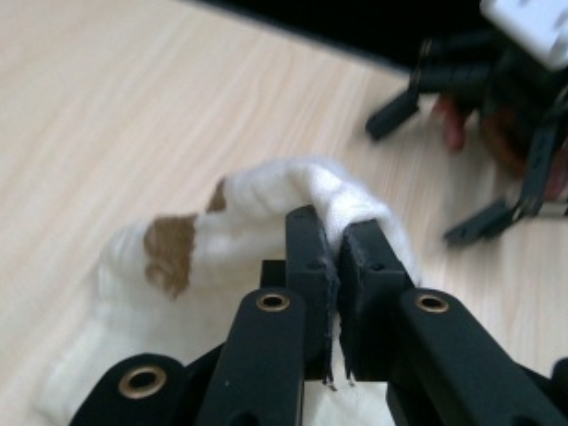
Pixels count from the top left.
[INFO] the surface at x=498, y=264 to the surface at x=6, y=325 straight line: 26.4 cm
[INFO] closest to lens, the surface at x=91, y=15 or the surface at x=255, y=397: the surface at x=255, y=397
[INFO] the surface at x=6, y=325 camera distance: 18.1 cm
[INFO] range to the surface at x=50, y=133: 25.1 cm
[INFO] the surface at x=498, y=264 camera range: 24.1 cm
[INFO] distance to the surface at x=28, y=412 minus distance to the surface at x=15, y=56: -12.5 cm
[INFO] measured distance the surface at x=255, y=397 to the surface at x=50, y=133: 25.5 cm
